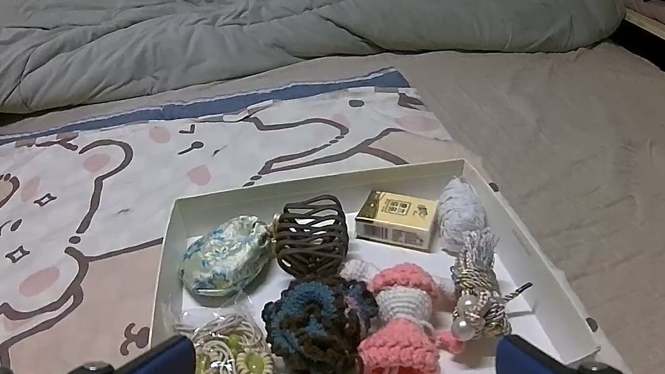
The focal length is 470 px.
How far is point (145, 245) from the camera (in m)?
0.473
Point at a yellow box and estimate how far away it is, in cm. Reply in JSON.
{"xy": [396, 219], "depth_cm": 45.4}
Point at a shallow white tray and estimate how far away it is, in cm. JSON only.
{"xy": [550, 315], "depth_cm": 36.0}
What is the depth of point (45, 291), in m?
0.409
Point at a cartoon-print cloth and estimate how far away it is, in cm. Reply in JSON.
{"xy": [51, 228], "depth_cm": 48.6}
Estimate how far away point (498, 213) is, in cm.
44.1
